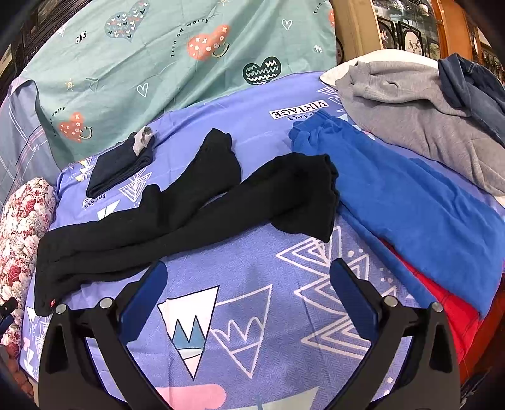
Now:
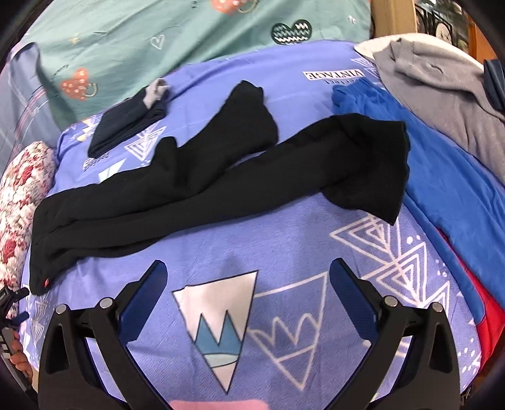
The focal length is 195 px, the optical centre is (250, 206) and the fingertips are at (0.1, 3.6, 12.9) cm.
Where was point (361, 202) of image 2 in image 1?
[300, 227]
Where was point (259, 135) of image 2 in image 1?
[225, 178]
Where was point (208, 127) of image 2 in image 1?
[185, 173]
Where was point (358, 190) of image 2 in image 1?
[298, 217]
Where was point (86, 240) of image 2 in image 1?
[88, 267]
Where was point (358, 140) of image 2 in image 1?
[297, 175]
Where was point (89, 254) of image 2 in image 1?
[92, 279]
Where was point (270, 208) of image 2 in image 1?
[230, 238]
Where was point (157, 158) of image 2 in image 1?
[144, 202]
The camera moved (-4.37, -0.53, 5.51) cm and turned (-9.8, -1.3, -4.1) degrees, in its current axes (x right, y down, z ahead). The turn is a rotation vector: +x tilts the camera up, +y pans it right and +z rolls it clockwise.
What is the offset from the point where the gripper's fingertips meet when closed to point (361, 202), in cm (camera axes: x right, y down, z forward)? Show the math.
In image 1: (300, 227)
Lens distortion: too large to triangulate
Depth ≈ 16.5 cm
Right of the camera ≈ 10.6 cm
Down from the camera ≈ -0.4 cm
From the fingertips = (right, down, depth) - fingertips = (10.6, -0.4, 16.5) - (0.1, 3.6, 12.9) = (10.5, -4.0, 3.6) cm
Is that point where the fingertips would close? no
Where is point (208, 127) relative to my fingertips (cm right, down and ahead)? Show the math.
In image 1: (185, 173)
Lens distortion: small
With the camera's turn undone = (185, 173) rotated by (9.8, 1.3, 4.1) degrees = (191, 133)
Disparity in x = 191 - 208 = -17 px
Pixels from centre = 191 - 250 = -59 px
Depth = (focal length · move right - pixels from centre · move ahead) / disparity = (195 · (-4.37) - (-59) · 5.51) / (-17) = (-852.15 - (-325.09)) / (-17) = -527.06 / (-17) = 31.0 cm
Right of the camera ≈ -7.3 cm
Down from the camera ≈ -13.5 cm
From the fingertips = (right, down, depth) - fingertips = (-7.3, -13.5, 31.0) - (0.1, 3.6, 12.9) = (-7.4, -17.1, 18.1) cm
Is that point where the fingertips would close? no
